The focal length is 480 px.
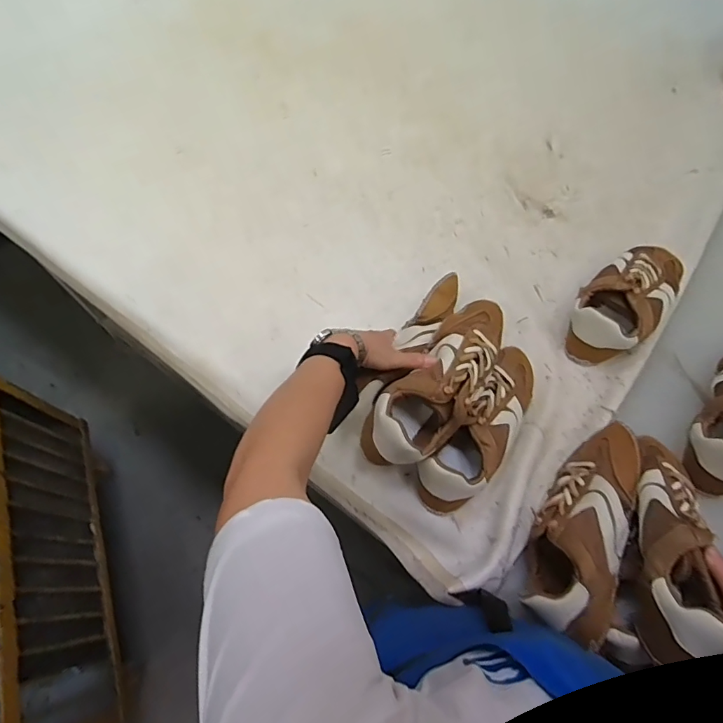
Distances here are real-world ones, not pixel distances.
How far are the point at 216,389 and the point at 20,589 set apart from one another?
56.1cm

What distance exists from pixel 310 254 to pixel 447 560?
48.6 cm

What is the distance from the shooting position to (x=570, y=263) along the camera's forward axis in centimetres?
76.1

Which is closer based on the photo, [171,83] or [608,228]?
[608,228]

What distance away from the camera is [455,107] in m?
0.897

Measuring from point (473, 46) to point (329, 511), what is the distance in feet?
3.098

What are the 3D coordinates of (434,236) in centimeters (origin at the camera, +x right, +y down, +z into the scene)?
(11.8, -20.3, 77.7)

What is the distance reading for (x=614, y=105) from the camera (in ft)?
2.927

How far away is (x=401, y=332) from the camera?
0.613 m

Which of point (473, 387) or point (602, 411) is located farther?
point (602, 411)

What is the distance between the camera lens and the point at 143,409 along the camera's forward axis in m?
1.499

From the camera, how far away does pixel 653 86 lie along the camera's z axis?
936 mm

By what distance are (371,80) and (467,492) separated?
0.814 metres

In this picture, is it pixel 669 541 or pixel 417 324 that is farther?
pixel 417 324

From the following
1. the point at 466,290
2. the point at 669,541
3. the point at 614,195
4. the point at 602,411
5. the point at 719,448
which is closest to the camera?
the point at 669,541

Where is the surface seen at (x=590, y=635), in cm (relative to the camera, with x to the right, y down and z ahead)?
(22.8, 27.3, 47.7)

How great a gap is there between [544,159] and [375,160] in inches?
11.70

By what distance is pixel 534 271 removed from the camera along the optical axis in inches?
29.42

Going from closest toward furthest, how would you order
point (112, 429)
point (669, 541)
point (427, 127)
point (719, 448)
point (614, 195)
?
point (669, 541), point (719, 448), point (614, 195), point (427, 127), point (112, 429)

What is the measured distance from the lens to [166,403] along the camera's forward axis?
1524 millimetres

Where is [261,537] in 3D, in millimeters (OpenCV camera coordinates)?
(-56, 99, 269)

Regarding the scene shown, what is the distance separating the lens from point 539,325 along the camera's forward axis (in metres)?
0.701

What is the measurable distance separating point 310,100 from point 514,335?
607mm
